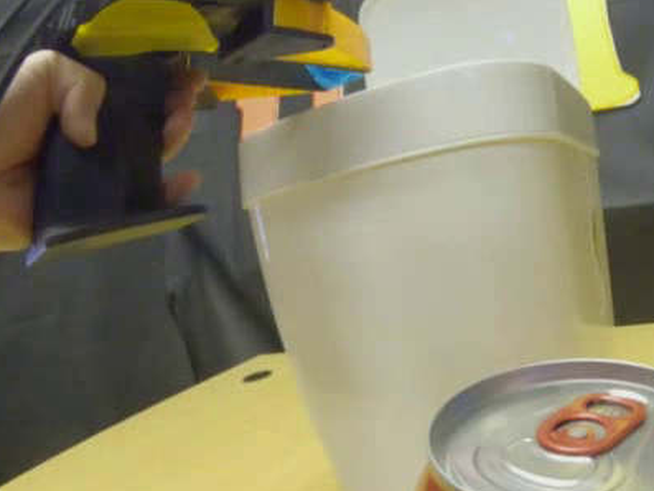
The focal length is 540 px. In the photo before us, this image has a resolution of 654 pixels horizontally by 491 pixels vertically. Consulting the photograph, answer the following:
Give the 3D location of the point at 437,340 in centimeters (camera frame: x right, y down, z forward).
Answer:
(5.9, 5.8, 27.4)

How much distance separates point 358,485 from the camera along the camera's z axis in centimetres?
32.3

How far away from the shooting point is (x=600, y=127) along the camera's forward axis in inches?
26.82

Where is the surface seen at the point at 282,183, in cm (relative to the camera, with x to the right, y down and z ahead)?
(-2.9, -4.2, 31.9)

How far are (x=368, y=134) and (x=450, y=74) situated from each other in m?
0.06

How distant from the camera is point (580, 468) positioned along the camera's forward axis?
0.07 meters

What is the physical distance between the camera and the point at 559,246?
251 millimetres

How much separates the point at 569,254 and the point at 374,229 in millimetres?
105

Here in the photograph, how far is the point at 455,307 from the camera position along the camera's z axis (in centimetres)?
26.6

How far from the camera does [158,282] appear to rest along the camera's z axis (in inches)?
49.99

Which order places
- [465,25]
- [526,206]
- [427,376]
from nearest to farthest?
[526,206] → [427,376] → [465,25]

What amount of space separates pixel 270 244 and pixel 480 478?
0.27m

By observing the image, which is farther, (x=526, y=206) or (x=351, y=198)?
(x=351, y=198)

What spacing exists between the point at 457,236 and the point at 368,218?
0.05m

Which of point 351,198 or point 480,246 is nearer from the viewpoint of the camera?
point 480,246

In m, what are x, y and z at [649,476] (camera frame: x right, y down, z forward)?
(0.046, 0.039, 0.059)

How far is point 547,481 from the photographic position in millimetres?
66

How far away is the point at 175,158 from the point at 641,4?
1.06 meters

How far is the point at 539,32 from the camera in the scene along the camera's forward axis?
391mm

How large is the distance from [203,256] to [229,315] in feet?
0.55

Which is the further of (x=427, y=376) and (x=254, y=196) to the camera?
(x=254, y=196)

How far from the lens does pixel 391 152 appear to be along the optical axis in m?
0.28

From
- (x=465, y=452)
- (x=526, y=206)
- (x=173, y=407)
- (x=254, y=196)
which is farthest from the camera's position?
(x=173, y=407)
